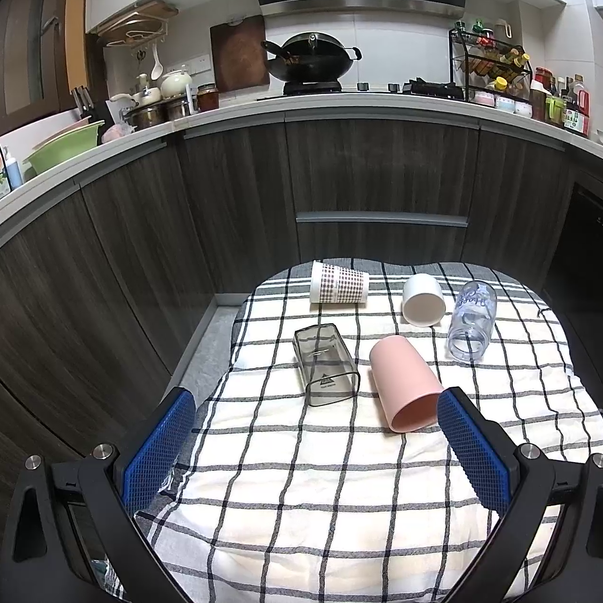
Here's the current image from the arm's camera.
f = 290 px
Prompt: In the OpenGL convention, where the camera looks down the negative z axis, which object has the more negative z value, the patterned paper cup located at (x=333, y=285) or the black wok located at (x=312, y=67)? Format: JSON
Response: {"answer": "the black wok"}

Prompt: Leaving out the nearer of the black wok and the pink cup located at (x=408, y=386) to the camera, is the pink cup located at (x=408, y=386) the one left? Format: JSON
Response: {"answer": "no"}

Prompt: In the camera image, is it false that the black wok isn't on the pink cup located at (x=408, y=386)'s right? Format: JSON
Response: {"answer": "no"}

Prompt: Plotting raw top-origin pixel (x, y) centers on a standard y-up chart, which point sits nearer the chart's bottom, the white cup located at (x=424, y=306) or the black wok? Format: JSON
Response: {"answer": "the black wok"}

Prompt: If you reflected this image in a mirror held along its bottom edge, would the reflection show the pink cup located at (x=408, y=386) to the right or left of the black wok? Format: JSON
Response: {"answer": "right"}

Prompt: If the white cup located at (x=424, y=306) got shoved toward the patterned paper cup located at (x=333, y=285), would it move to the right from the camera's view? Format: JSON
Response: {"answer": "no"}

